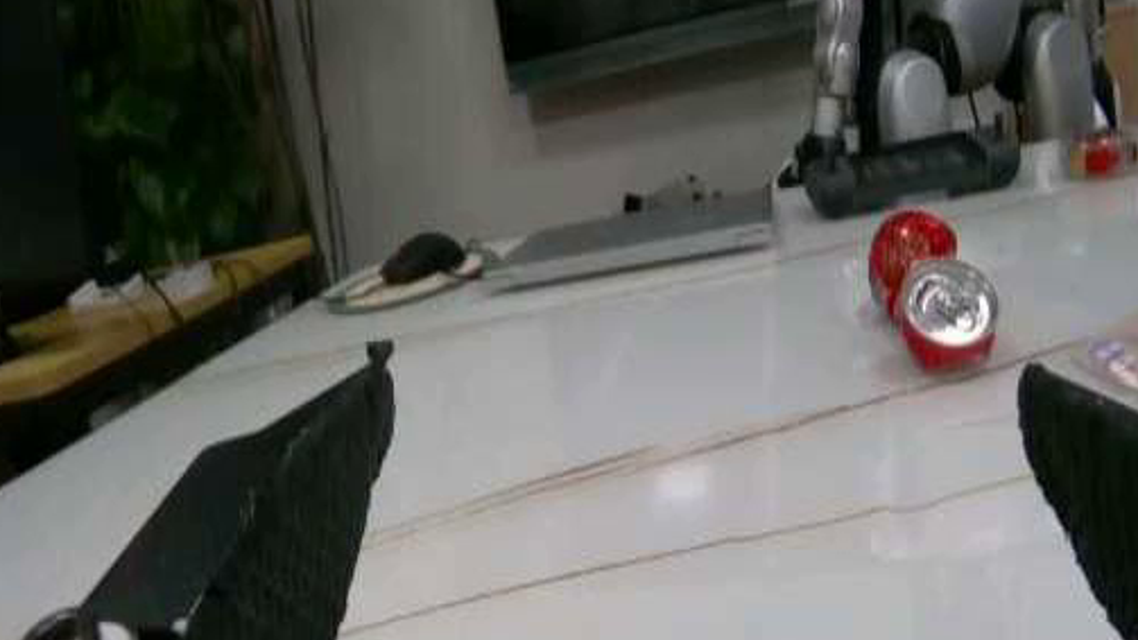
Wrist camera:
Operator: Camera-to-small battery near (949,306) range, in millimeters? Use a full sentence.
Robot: The small battery near (949,306) appears at a camera distance of 413 mm.
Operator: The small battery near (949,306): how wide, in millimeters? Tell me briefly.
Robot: The width of the small battery near (949,306) is 53 mm.
